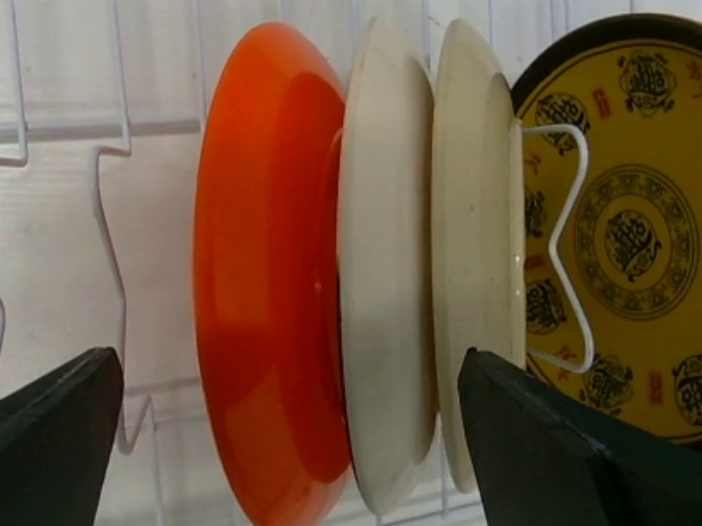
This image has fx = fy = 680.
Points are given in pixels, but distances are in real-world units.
The distance separating the spot at [629, 173] and the spot at [434, 318] is roughly 4.6 inches.
As the crow flies, the spot at [245, 55] to the spot at [684, 125] is 5.6 inches.
The spot at [492, 200] is at a depth of 6.7 inches.
